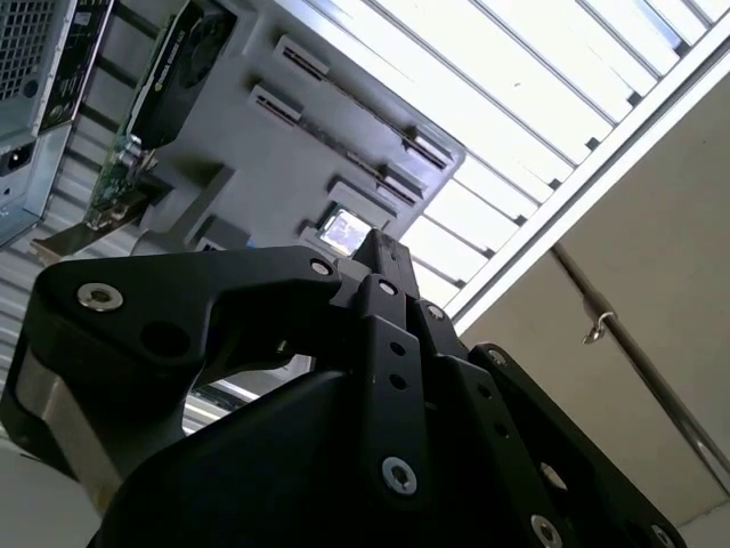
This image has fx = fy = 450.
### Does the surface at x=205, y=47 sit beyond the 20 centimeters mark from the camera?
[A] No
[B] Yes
B

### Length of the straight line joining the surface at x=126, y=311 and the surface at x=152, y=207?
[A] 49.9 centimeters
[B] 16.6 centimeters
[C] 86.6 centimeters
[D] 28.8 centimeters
D

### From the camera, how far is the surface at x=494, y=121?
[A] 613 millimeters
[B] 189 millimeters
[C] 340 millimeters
C

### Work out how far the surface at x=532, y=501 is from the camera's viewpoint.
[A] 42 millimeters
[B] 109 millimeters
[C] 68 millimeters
C

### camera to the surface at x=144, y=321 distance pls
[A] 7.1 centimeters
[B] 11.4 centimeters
A

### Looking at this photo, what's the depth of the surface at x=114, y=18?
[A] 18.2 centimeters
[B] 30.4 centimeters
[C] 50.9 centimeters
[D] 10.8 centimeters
B

